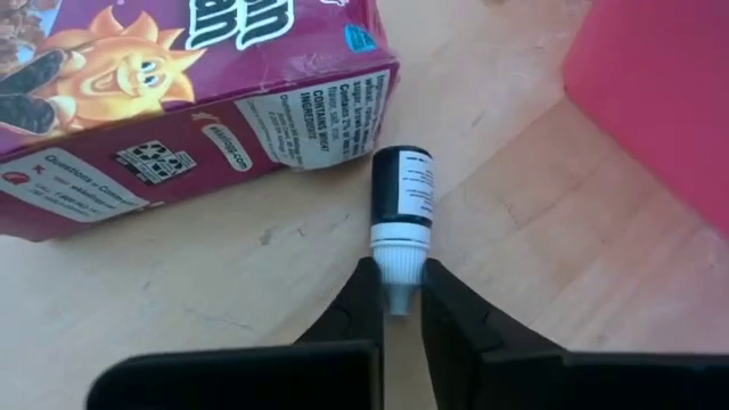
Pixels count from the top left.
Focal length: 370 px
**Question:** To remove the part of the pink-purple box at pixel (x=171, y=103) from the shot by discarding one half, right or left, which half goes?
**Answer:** Left

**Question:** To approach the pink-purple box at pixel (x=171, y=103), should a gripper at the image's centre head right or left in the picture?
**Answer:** Left

